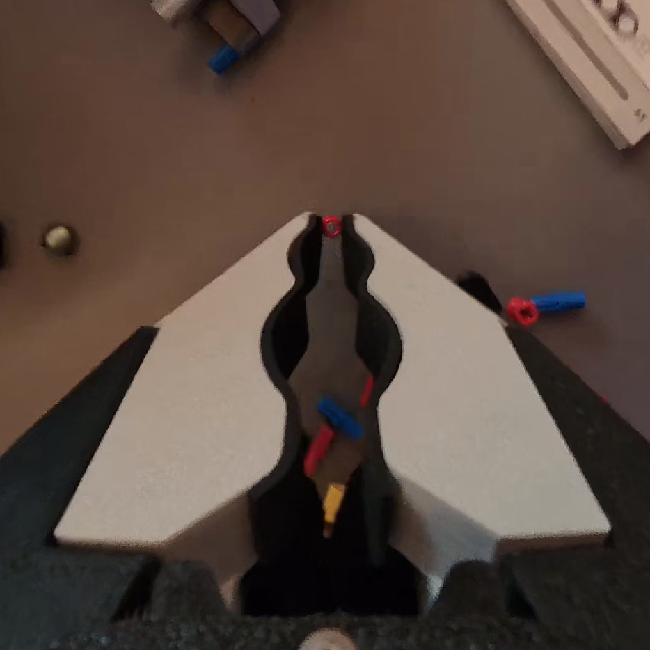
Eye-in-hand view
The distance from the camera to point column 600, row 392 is 0.177 m.
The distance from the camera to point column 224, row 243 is 0.167 m.
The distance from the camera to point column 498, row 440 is 0.076 m.
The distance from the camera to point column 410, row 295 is 0.103 m.
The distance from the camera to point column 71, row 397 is 0.084 m.
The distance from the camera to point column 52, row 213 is 0.164 m.
